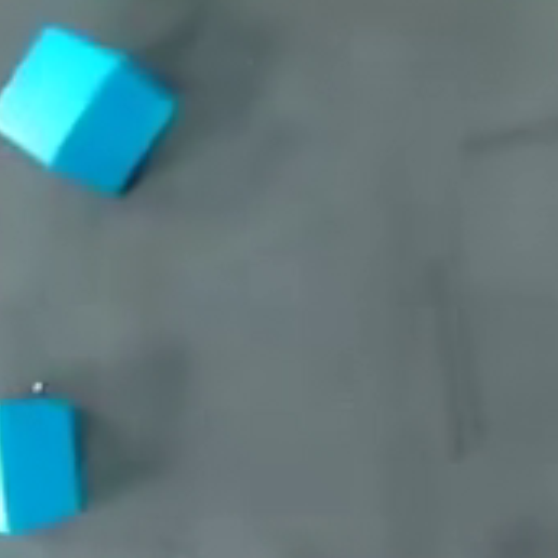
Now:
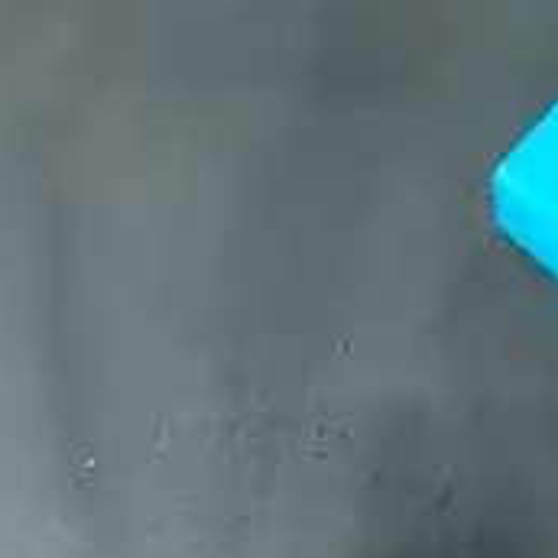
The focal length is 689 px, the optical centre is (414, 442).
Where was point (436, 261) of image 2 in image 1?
[21, 189]
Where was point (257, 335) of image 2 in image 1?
out of view
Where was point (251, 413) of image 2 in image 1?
out of view
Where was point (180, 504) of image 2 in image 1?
out of view
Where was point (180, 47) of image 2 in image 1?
out of view
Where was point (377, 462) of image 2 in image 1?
out of view
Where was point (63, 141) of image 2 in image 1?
out of view
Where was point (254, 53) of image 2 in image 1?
out of view
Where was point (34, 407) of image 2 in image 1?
out of view
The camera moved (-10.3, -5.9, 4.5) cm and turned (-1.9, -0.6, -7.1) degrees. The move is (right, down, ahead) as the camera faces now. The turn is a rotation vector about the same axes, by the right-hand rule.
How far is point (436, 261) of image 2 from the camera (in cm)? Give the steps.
In image 1: (21, 189)
Lens distortion: too large to triangulate
Estimated depth ≈ 11.6 cm
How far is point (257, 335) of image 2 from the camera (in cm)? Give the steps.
In image 1: out of view, so can't triangulate
Estimated depth ≈ 12.2 cm
